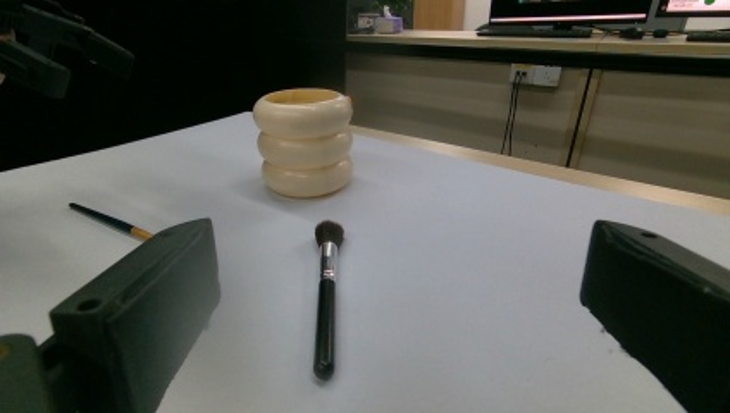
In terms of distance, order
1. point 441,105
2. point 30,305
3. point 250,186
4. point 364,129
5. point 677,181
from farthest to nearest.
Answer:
1. point 441,105
2. point 677,181
3. point 364,129
4. point 250,186
5. point 30,305

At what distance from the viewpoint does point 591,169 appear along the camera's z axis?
1401mm

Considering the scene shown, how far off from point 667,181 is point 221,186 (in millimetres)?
1480

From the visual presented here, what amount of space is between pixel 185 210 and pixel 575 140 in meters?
1.419

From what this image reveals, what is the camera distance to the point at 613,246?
0.071 metres

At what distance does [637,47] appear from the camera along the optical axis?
44.81 inches

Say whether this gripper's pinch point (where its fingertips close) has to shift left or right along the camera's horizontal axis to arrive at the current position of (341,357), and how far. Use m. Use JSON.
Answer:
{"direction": "left", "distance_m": 0.022}

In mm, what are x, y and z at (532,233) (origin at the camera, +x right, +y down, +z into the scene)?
(149, 24, 332)

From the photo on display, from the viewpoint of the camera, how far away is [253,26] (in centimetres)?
113.5

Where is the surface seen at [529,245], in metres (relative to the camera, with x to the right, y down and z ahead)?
(0.138, 0.033, 0.314)

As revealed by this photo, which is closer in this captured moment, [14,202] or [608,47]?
[14,202]

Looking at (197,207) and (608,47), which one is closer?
(197,207)

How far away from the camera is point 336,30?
142.1 cm

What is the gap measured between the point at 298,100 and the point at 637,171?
4.511ft

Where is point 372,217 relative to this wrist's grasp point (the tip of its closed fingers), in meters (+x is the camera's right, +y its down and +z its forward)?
(-0.001, 0.005, 0.250)

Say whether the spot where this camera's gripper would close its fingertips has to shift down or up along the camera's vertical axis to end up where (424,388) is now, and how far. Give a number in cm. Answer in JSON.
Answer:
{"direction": "down", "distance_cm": 9.0}

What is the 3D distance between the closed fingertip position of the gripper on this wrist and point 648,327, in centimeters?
6.4

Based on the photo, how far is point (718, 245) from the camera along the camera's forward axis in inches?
12.07

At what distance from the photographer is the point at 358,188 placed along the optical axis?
0.420m

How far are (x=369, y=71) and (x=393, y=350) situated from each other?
1.717 m

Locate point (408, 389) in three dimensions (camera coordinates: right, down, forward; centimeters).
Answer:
(2.3, 9.7, 19.7)

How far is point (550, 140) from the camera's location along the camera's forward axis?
143.3 cm

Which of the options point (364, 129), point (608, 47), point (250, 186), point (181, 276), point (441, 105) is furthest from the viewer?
point (441, 105)

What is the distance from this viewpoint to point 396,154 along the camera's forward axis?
516mm

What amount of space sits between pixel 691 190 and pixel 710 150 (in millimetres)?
139

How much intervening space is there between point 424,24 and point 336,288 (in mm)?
3118

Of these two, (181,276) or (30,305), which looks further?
(30,305)
